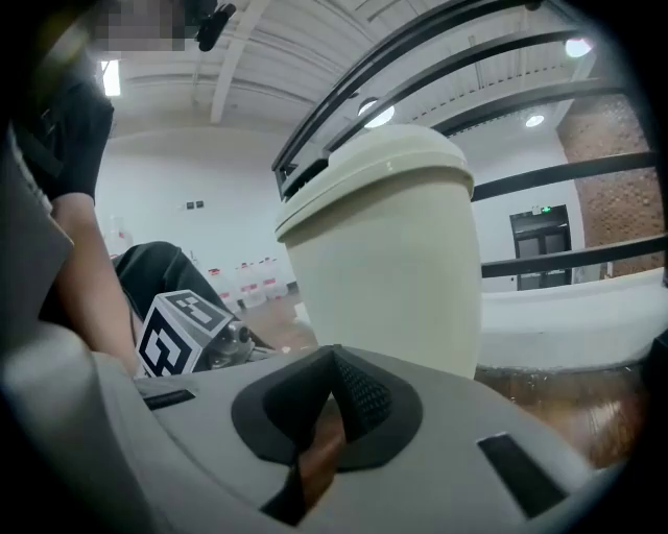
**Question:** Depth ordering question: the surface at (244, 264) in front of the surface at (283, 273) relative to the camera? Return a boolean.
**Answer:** True

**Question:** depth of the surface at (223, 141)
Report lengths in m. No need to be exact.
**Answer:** Roughly 1.9 meters.

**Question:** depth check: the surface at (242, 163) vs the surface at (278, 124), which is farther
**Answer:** The surface at (278, 124).

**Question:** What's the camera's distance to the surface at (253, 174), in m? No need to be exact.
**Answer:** Roughly 2.2 meters.

